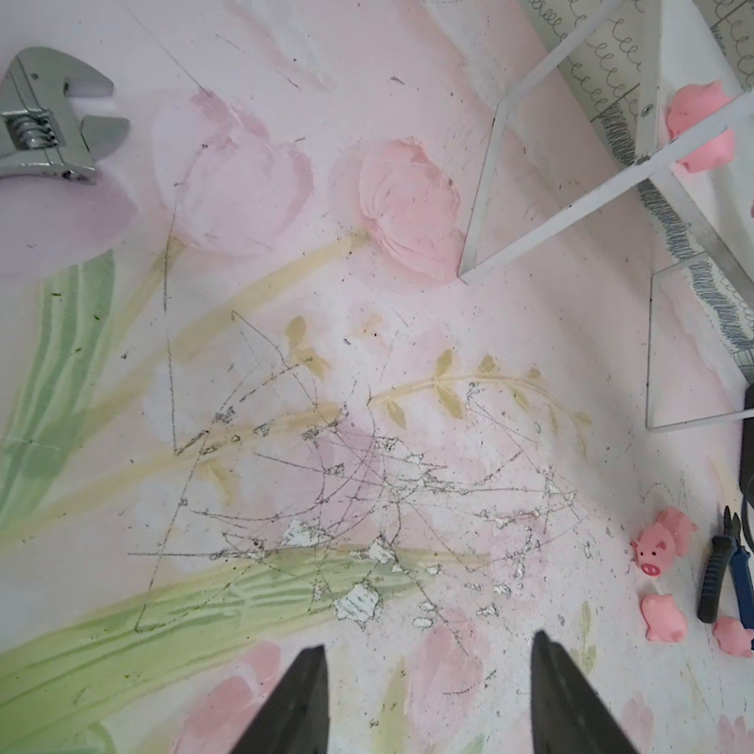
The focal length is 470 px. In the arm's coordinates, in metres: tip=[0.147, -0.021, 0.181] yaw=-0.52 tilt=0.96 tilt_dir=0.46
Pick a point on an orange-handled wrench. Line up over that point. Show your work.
Orange-handled wrench: at (11, 138)
Going straight down, the gripper lands at: (205, 604)
Offset right in the image ≈ -0.105 m
Offset up in the image ≈ 0.186 m
Image right, in the arm's axes = (cos(yaw), sin(yaw)) = (cos(-0.52), sin(-0.52)) = (0.868, -0.497)
Image up, in the arm's axes = (-sin(yaw), cos(yaw)) = (0.497, 0.868)
Move = offset right * image right + offset up * image up = -0.105 * (0.868, -0.497) + 0.186 * (0.497, 0.868) = (0.001, 0.214) m
Target = tip + move = (0.147, -0.021) + (0.001, 0.214) = (0.148, 0.193) m
Distance to move = sqrt(0.001^2 + 0.214^2) = 0.214 m
Lined up before the move (within 0.02 m)? 0.214 >= 0.02, so no
